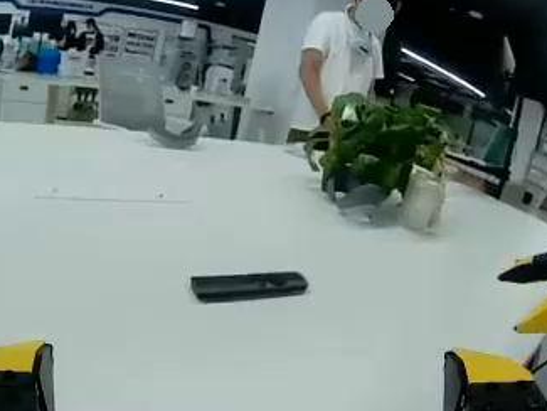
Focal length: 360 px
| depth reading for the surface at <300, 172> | 104.9 centimetres |
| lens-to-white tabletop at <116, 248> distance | 44.3 centimetres |
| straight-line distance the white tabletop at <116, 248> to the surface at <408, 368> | 38.9 centimetres |
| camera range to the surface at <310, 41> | 154.6 centimetres |
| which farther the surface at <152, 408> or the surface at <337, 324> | the surface at <337, 324> |
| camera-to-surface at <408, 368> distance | 34.3 centimetres |
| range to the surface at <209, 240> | 53.3 centimetres |
